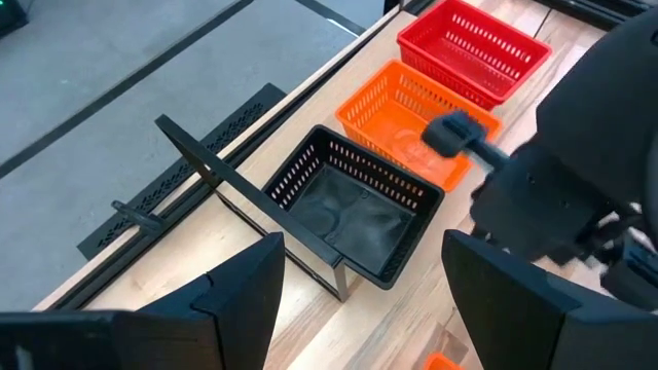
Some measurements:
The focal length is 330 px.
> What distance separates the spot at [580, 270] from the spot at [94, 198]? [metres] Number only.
1.73
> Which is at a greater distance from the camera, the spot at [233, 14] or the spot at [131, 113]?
spot at [233, 14]
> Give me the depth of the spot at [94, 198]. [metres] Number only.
1.47
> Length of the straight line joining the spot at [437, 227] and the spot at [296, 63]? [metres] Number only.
1.53
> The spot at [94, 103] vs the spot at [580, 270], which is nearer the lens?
spot at [580, 270]
